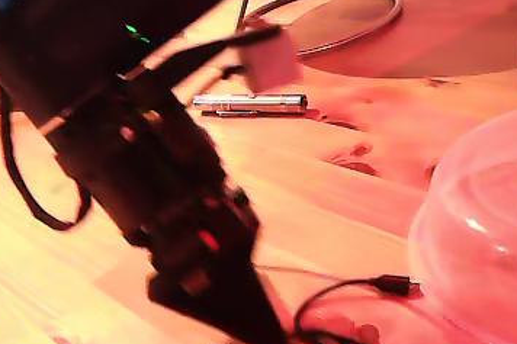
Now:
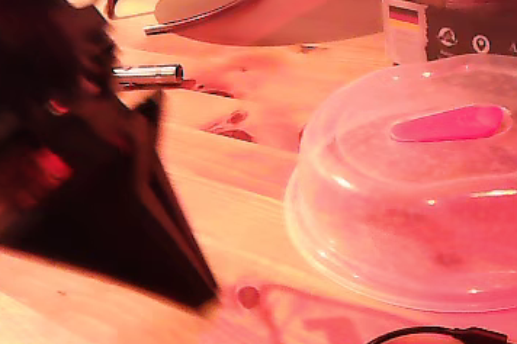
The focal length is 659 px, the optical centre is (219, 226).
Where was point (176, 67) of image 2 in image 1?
[301, 97]
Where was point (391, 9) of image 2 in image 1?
out of view
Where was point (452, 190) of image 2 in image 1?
out of view
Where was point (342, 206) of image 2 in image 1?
[471, 250]
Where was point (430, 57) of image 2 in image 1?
out of view
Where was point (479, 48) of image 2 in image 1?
out of view
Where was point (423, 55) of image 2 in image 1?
out of view
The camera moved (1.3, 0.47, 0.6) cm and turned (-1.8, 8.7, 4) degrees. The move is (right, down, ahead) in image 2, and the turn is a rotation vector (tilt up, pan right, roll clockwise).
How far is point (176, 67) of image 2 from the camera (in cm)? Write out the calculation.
In image 1: (301, 97)
Lens distortion: small
With the camera's turn undone = (301, 97) rotated by (1.8, -8.7, -4) degrees = (191, 74)
Parallax in x = 191 - 176 = 15 px
Pixels from centre = 191 - 219 = -28 px
Depth = (focal length × move right - pixels from centre × move ahead) / parallax = (659 × 1.3 - (-28) × 0.6) / 15 = (856.7 - (-16.8)) / 15 = 873.5 / 15 = 58.2 cm
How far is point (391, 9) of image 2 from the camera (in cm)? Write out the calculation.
In image 1: out of view, so can't triangulate
Depth by eye ≈ 50.4 cm
